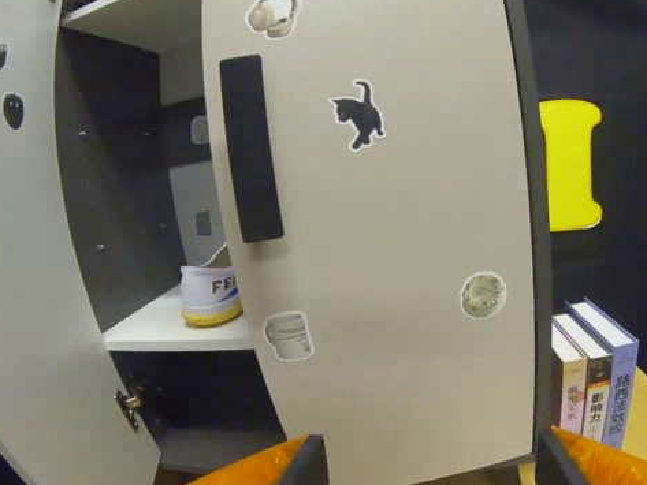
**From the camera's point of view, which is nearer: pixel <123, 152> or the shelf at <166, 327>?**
the shelf at <166, 327>

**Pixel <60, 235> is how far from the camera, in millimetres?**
approx. 435 millimetres

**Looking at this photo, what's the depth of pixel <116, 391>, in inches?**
approx. 18.6 inches

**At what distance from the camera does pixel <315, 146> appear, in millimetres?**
approx. 327 millimetres

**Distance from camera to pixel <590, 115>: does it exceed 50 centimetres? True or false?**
true

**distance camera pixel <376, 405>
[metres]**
approx. 0.383 metres

